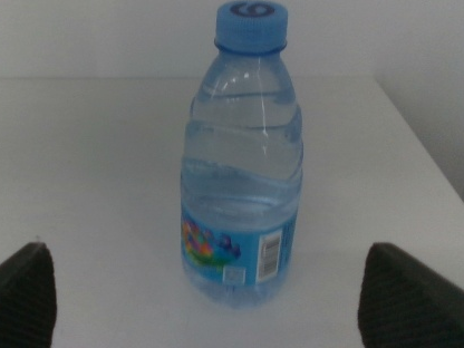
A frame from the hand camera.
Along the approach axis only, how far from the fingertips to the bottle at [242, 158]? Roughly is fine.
Roughly 13 cm
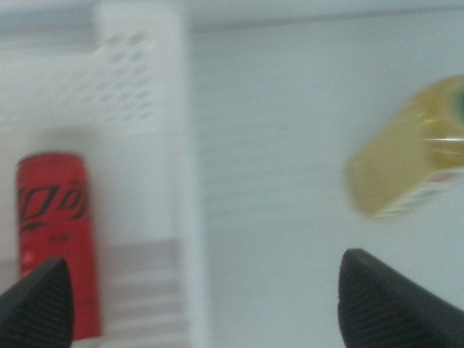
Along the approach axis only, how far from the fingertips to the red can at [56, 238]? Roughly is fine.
Roughly 17 cm
